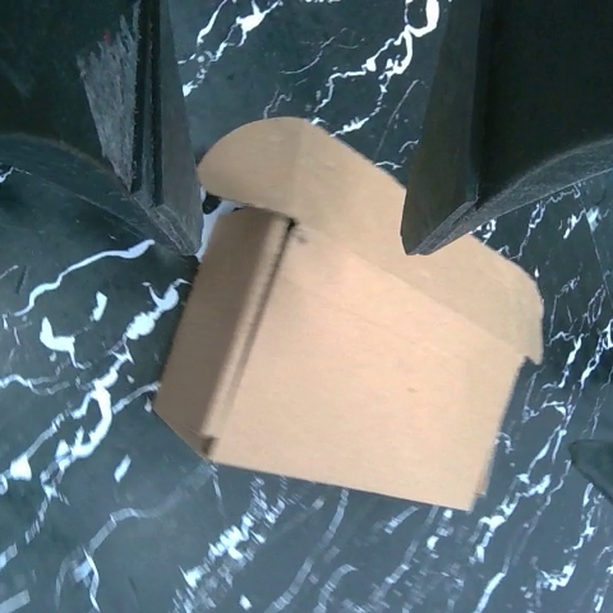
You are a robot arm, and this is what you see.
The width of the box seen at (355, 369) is 13.6 centimeters.
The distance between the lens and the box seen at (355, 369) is 21.2 centimeters.
